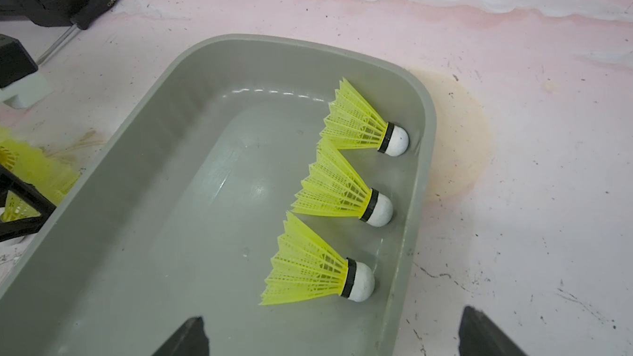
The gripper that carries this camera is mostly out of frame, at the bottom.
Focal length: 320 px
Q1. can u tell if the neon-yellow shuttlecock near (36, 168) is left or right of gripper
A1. Left.

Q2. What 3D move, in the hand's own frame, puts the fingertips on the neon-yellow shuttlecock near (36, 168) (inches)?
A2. 12.6in to the left, 3.1in down and 9.0in forward.

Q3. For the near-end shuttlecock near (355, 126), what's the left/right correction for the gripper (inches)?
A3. 0.8in to the right.

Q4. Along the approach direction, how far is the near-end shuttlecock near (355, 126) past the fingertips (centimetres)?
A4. 19.1cm.

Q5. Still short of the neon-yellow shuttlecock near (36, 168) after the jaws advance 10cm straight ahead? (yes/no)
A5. Yes.

